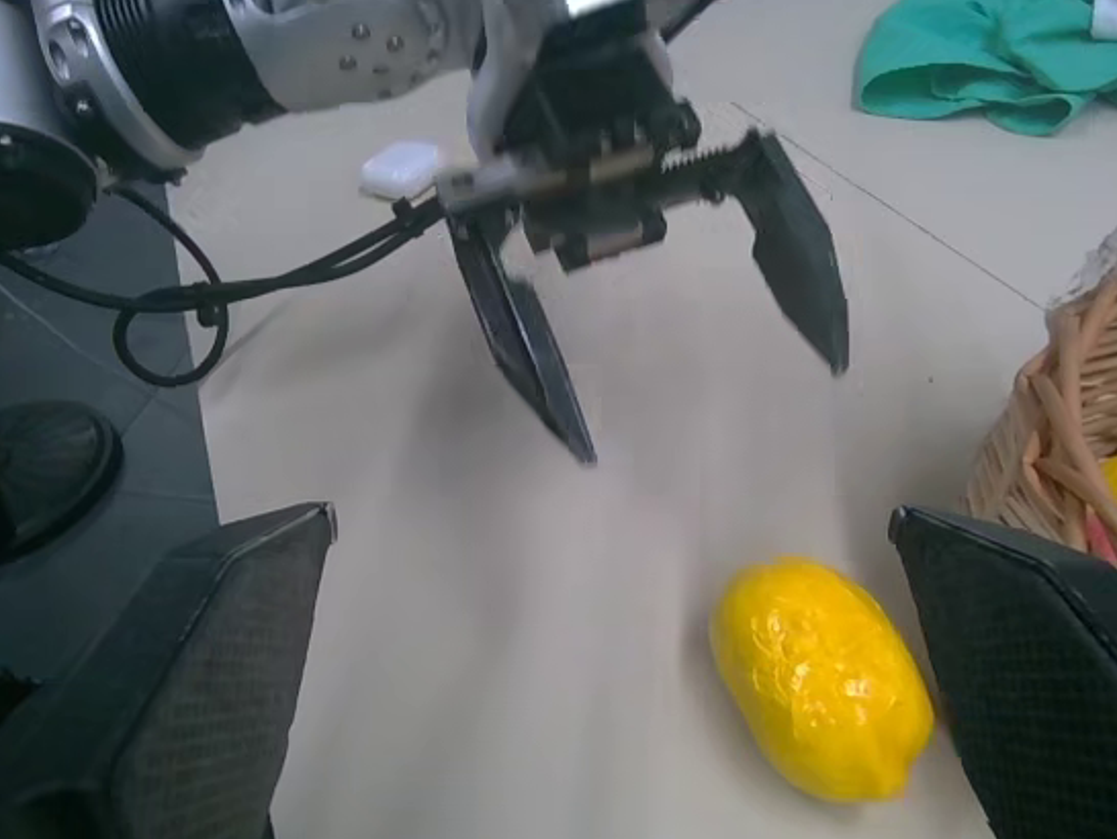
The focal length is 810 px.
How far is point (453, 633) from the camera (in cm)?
27.3
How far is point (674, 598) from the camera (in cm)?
27.8
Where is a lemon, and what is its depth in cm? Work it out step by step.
Position in the image: (817, 666)
Edge pixels: (761, 566), (887, 796)
Apparent size = √((887 - 761)² + (796 - 566)²) = 262 px
True size ≈ 6.9 cm
Distance = focal length · true size / apparent size = 810 · 6.9 / 262 = 21.3 cm
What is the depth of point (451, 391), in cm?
36.3
